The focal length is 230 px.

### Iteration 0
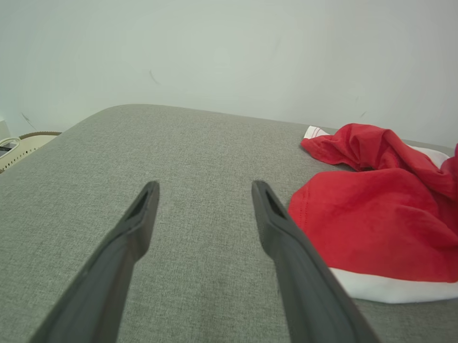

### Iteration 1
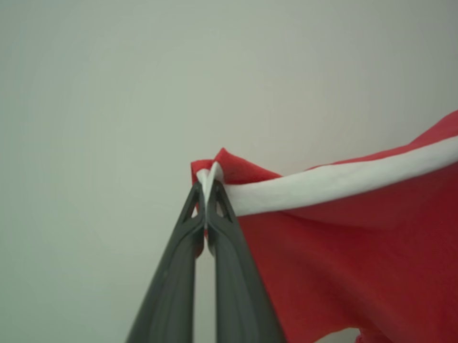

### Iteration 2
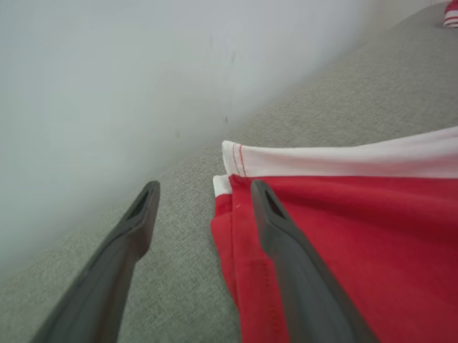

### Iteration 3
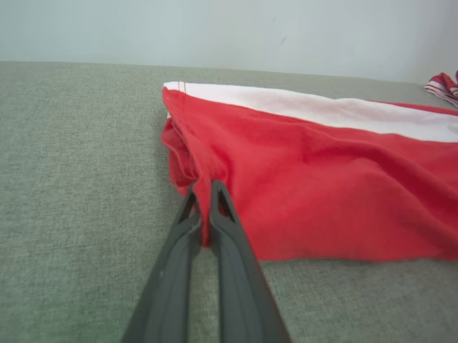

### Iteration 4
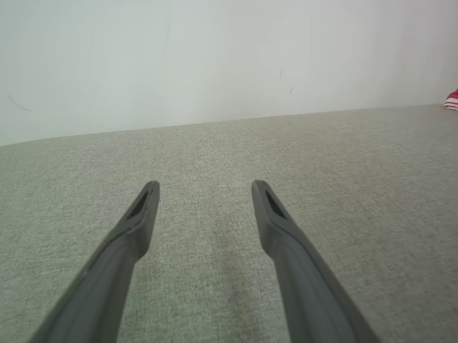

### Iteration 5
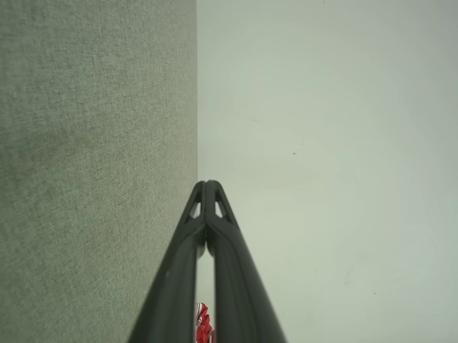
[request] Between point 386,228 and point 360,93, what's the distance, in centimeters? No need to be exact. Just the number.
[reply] 26
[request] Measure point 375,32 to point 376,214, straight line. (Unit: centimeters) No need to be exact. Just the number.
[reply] 32
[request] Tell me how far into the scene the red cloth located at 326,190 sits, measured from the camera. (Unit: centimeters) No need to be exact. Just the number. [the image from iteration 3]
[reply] 15
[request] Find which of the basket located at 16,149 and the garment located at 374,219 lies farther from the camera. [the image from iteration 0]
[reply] basket
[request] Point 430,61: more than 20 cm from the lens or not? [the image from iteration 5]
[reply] yes
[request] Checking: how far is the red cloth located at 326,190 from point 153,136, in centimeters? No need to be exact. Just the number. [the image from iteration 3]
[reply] 13
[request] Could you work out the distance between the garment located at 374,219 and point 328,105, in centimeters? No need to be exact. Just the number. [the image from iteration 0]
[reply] 46
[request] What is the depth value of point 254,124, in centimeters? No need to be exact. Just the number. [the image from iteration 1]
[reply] 39
